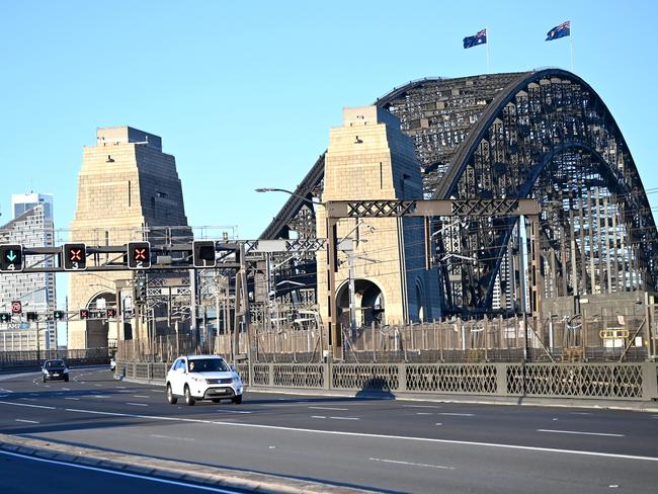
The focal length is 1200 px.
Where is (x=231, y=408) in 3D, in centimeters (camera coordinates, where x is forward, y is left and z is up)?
(3969, 324, -535)

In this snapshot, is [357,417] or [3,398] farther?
[3,398]

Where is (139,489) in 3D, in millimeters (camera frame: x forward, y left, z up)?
(17125, 2715, -3468)

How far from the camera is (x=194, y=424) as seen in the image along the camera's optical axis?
31.2 metres

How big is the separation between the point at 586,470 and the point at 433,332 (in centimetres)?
3376

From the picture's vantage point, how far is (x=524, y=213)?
54.9 m

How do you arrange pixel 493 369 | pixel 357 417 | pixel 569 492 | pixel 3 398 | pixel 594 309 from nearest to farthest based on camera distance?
pixel 569 492 < pixel 357 417 < pixel 493 369 < pixel 3 398 < pixel 594 309

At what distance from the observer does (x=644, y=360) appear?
3672cm

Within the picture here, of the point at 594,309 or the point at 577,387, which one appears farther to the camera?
the point at 594,309

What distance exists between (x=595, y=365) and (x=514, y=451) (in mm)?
16563

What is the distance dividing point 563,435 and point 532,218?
31.9 metres

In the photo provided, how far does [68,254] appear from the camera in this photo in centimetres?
6250

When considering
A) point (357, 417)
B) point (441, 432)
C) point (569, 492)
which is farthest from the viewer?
point (357, 417)

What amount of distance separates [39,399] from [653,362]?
2871 centimetres

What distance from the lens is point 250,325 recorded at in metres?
60.3

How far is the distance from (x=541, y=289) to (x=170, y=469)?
38280mm

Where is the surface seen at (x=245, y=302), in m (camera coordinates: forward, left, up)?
(61.50, 4.29, -2.83)

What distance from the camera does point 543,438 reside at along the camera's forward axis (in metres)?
23.3

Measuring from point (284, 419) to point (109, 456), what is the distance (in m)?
11.3

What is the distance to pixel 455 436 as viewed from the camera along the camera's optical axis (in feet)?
80.6

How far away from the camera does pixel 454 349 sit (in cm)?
5028

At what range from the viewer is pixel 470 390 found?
42.2 meters
